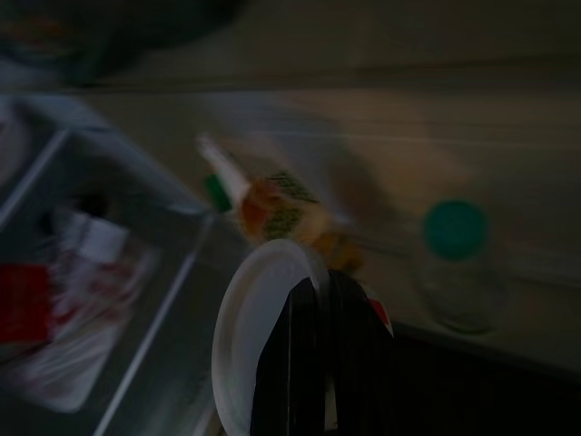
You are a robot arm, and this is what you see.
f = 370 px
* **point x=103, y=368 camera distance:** 52.0 cm
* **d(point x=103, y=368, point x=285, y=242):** 51.8 cm
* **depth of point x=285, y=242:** 13.1 cm
